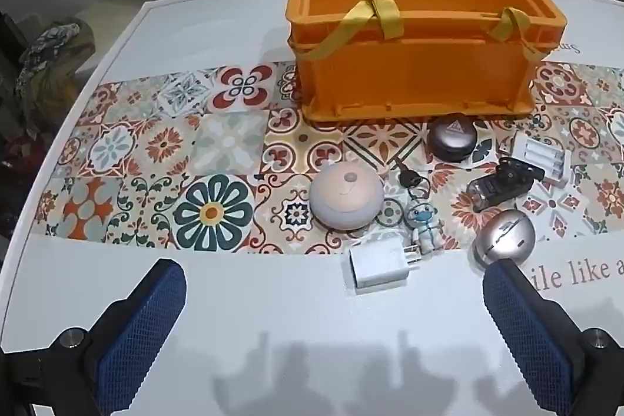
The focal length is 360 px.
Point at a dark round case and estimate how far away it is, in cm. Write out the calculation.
Position in the image: (451, 139)
Edge pixels: (451, 115), (451, 162)
Apparent size = 162 - 115 = 47 px
Physical size ≈ 5.2 cm
Distance = focal length * physical size / apparent size = 360 * 5.2 / 47 = 39.8 cm
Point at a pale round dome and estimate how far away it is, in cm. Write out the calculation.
Position in the image: (348, 198)
Edge pixels: (309, 203), (383, 189)
Apparent size = sqrt((383 - 309)^2 + (203 - 189)^2) = 75 px
Physical size ≈ 7.1 cm
Distance = focal length * physical size / apparent size = 360 * 7.1 / 75 = 34.1 cm
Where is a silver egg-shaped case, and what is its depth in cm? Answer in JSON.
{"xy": [505, 238], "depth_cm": 29.5}
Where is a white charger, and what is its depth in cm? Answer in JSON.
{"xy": [378, 262], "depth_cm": 30.1}
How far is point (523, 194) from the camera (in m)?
0.354
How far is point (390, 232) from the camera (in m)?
0.342
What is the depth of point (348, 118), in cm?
41.3
